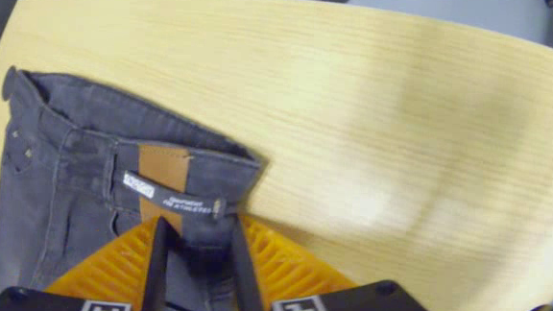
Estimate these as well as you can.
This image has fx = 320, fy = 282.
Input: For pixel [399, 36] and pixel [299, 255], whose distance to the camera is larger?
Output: pixel [399, 36]
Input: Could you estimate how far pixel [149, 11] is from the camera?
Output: ~21.7 cm
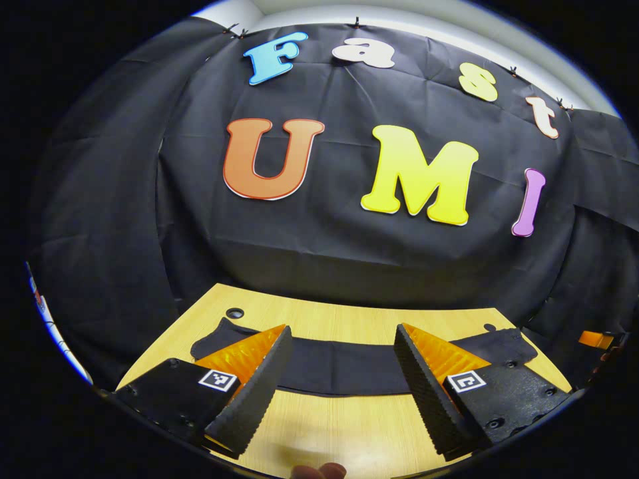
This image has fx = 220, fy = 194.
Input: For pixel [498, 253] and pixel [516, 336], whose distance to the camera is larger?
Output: pixel [498, 253]
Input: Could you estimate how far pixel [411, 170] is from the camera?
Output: ~53.1 cm
